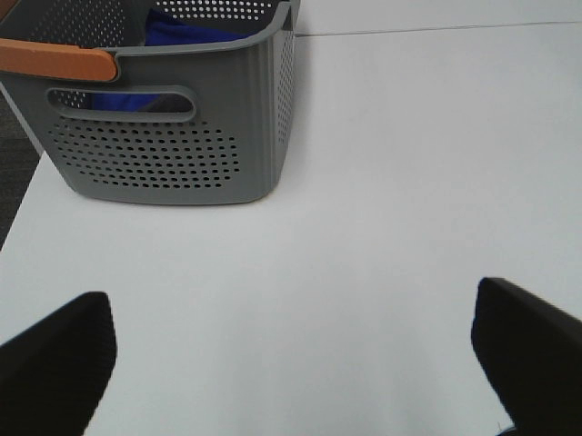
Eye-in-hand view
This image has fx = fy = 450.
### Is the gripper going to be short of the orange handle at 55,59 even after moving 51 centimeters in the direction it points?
no

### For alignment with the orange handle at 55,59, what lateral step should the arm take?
left by 16.8 centimeters

